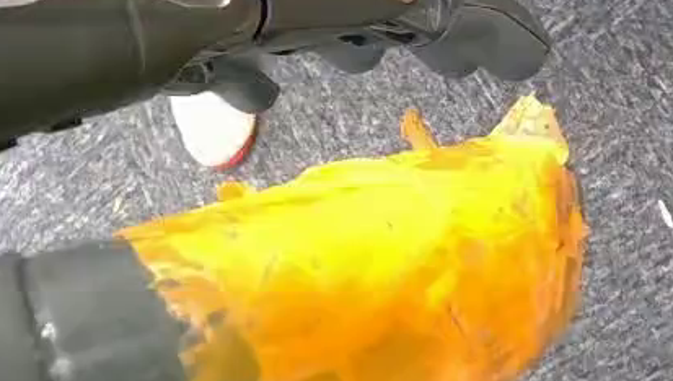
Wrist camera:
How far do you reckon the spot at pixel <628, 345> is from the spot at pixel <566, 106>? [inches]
9.0 in
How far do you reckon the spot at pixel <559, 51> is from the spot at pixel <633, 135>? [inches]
4.3 in
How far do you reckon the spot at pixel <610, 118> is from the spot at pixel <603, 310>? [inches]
7.0 in
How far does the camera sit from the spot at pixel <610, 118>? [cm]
63.7 cm
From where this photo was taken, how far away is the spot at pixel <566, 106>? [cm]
65.9 cm
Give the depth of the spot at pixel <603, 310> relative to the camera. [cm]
61.0 cm
